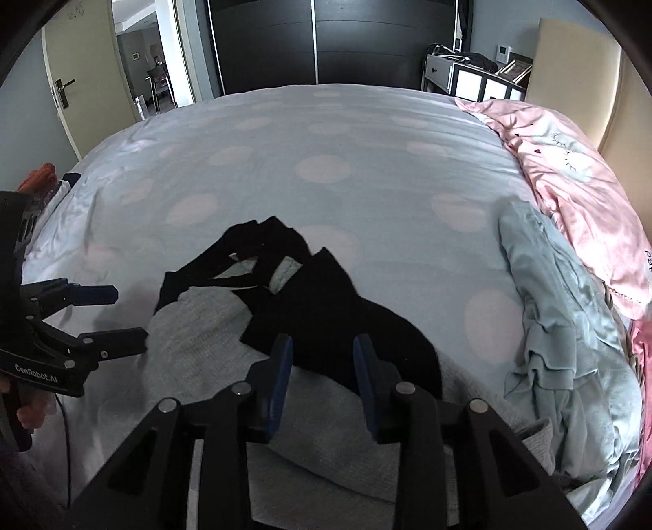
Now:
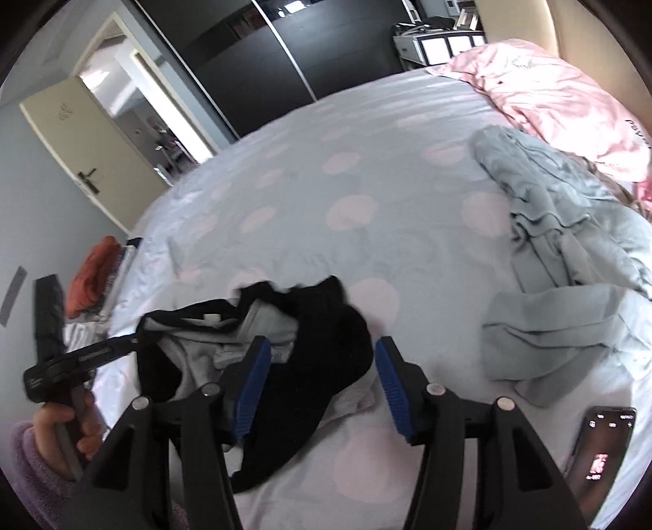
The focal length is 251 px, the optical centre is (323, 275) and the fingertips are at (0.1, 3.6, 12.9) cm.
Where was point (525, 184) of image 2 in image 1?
[557, 314]
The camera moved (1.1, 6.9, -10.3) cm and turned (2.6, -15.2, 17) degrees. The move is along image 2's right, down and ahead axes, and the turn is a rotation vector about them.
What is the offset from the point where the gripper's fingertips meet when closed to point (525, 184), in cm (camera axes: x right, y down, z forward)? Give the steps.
In image 1: (557, 314)
Lens distortion: too large to triangulate
Depth ≈ 18.2 cm
Right of the camera ≈ 20.9 cm
Down from the camera ≈ -9.4 cm
From the fingertips = (right, down, depth) − fingertips = (20.9, -9.4, 18.2) − (0.1, 3.6, 12.9) = (20.8, -13.0, 5.3) cm
Between the fingers? no
